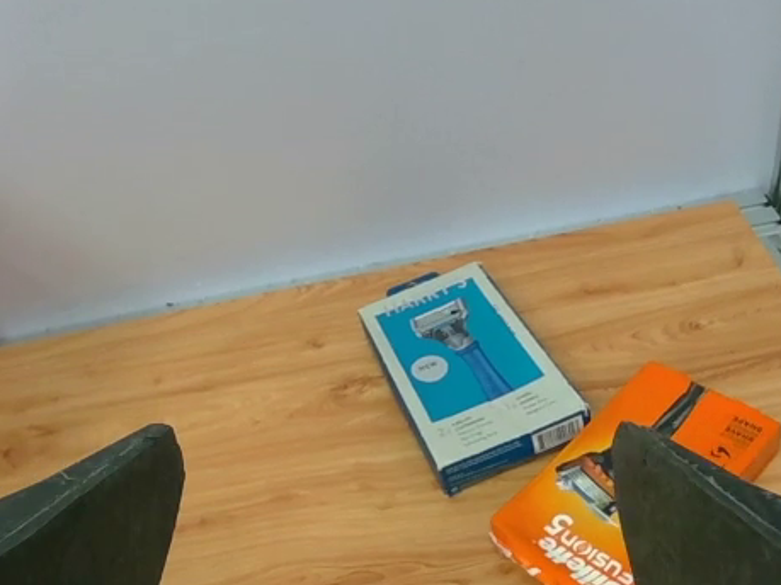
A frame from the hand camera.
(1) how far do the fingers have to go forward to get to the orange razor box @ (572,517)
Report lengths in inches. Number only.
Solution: 5.2
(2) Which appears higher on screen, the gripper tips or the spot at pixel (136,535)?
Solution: the gripper tips
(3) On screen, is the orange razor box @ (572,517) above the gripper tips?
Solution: no
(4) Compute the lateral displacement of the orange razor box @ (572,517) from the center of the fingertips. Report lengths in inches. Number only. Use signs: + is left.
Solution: -4.5
